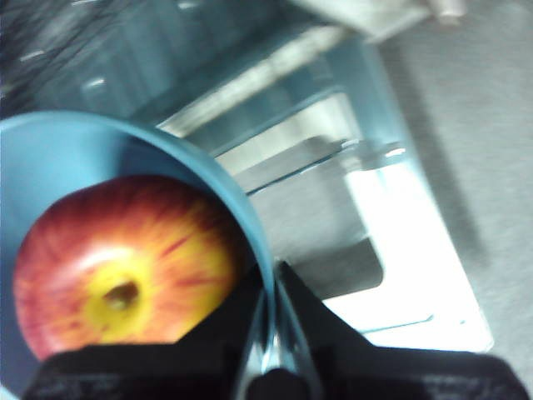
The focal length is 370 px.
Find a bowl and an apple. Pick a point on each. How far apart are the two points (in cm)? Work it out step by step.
Bowl: pixel (237, 209), depth ≈ 9.9 cm
Apple: pixel (126, 279), depth ≈ 11.3 cm
Gap in the image plane ≈ 4.1 cm
Depth gap = 11.3 - 9.9 = 1.4 cm
Distance = √(gap in the image plane² + depth gap²) = √(4.1² + 1.4²) = 4.3 cm
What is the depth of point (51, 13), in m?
0.29
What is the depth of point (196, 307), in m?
0.11
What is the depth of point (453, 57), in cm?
20.2
